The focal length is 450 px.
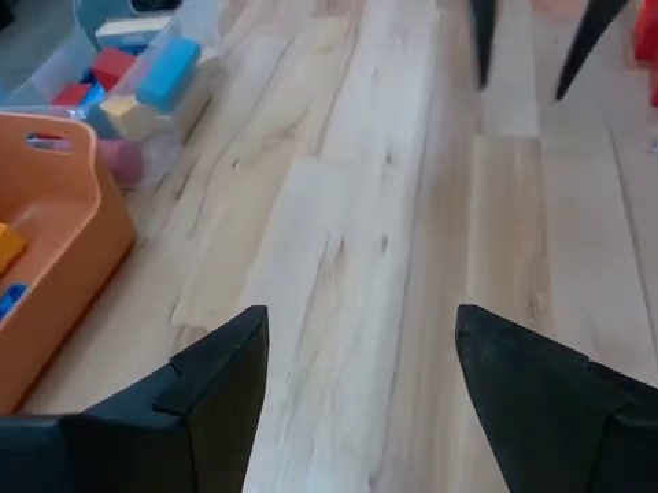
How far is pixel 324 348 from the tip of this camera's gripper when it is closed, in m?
0.13

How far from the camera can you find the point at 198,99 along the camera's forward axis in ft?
1.26

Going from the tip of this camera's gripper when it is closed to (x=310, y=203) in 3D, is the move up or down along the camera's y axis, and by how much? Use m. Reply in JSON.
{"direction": "up", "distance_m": 0.050}

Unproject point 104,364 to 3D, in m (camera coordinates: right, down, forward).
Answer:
(-0.130, 0.069, 0.253)

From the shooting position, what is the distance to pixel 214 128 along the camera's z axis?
378 millimetres

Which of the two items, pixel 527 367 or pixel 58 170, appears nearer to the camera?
pixel 527 367

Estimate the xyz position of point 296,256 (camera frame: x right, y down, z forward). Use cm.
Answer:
(-2.1, 0.6, 28.0)

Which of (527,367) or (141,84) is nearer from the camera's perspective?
(527,367)

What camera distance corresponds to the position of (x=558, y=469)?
6.9 cm

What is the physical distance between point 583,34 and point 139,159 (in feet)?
1.00

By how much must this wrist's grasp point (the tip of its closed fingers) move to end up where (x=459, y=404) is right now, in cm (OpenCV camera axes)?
(5.4, 5.5, 10.1)

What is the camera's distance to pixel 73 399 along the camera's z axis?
24.2cm

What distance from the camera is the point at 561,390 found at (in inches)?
2.64

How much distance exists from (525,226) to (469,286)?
2.18 inches

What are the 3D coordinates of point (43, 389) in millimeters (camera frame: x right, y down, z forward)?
(-164, 82, 248)

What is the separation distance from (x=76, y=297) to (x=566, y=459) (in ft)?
0.89

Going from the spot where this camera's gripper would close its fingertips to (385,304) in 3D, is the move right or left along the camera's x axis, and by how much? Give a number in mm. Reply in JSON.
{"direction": "right", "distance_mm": 24}

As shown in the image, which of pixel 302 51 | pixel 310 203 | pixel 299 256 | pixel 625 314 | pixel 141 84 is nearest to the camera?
pixel 625 314

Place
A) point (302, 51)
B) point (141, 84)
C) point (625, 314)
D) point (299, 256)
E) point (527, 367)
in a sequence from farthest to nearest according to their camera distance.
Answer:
point (302, 51)
point (141, 84)
point (299, 256)
point (625, 314)
point (527, 367)

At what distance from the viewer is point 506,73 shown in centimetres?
36.2

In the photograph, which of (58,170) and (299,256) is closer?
(299,256)

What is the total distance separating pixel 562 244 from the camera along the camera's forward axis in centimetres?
25.6

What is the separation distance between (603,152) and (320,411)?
0.25 meters

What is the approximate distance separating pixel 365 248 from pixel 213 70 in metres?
0.25

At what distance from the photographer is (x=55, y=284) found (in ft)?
0.79

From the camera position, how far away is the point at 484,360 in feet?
0.30
